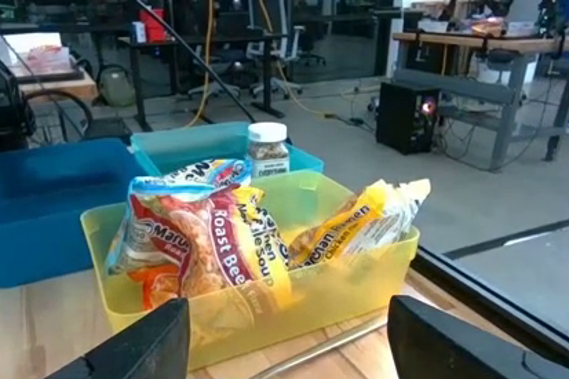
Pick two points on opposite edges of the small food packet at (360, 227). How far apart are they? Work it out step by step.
Actual size ≈ 4.2 cm
Endpoints: (351, 197), (367, 250)
Size in pixels = sqrt((367 - 351)^2 + (250 - 197)^2) = 55 px
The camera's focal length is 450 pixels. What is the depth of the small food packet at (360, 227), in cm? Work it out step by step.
Distance from the camera = focal length * actual size / size in pixels = 450 * 4.2 / 55 = 34.4 cm
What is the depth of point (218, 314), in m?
0.307
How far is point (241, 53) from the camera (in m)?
4.792
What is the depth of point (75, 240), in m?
0.435
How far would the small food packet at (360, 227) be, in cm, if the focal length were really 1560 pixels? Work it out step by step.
Distance from the camera = focal length * actual size / size in pixels = 1560 * 4.2 / 55 = 119.1 cm
